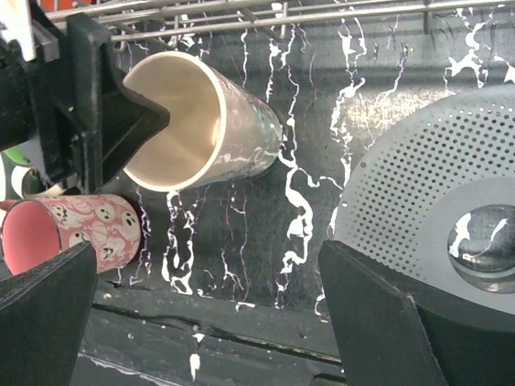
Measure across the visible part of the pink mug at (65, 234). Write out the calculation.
Real size ≈ 13.7 cm
Endpoints: (1, 236), (140, 232)
Apparent size = √((140 - 1)² + (236 - 232)²) = 139 px
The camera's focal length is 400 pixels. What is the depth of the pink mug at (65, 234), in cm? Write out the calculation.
Depth = focal length × real size / apparent size = 400 × 13.7 / 139 = 39.4 cm
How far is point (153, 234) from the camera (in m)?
0.45
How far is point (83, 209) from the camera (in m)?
0.38
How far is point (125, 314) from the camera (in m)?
0.48
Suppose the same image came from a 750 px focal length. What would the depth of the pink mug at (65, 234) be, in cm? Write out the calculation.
Depth = focal length × real size / apparent size = 750 × 13.7 / 139 = 73.9 cm
